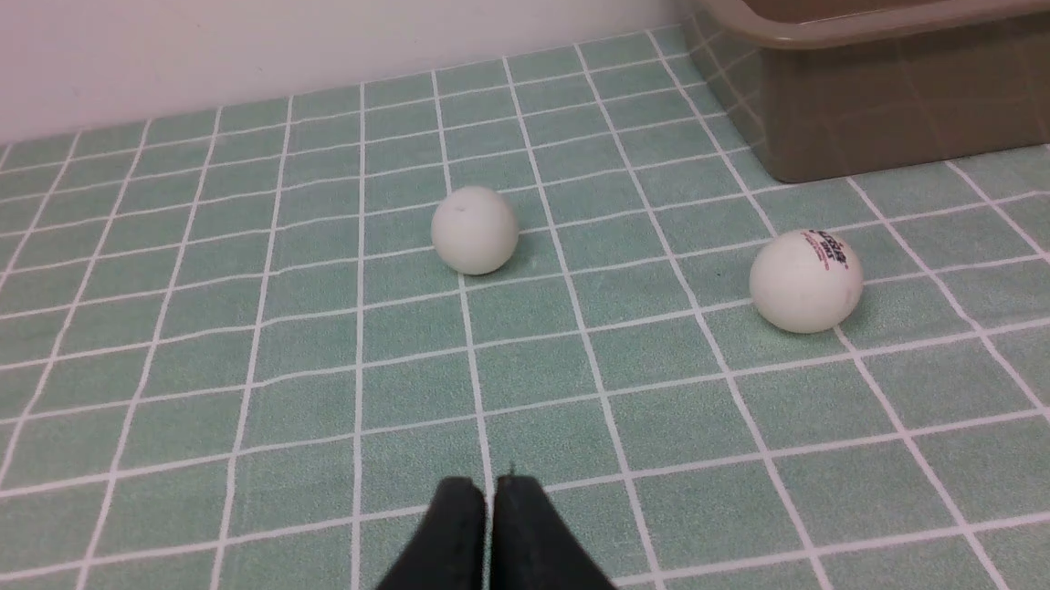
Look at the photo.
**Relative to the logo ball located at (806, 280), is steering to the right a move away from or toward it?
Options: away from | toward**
toward

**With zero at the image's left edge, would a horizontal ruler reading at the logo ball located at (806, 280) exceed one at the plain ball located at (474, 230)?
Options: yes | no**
yes

